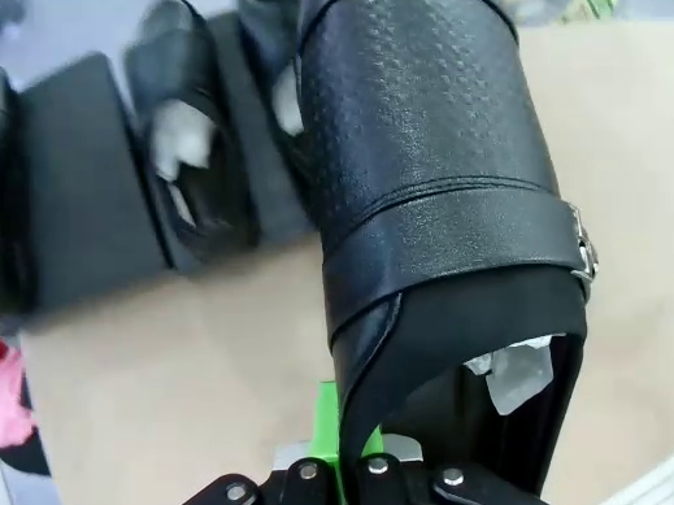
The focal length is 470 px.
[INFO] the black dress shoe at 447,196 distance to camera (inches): 4
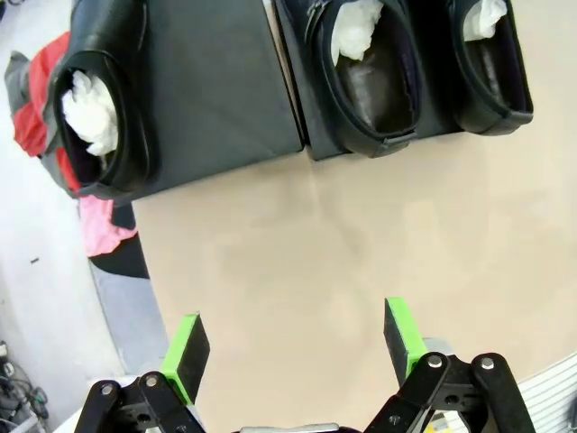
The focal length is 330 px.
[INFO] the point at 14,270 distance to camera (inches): 58
